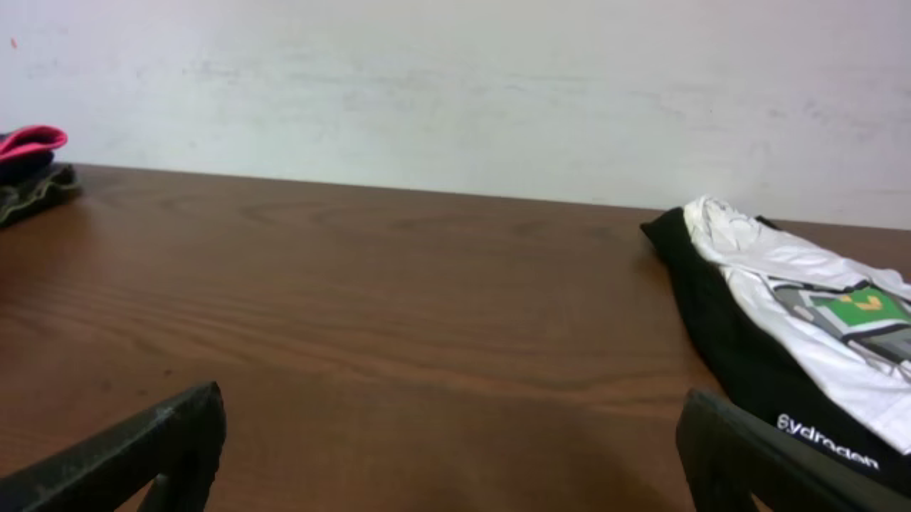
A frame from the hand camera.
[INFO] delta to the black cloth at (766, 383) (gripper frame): Right: 21.3 cm / down: 13.8 cm / forward: 17.7 cm
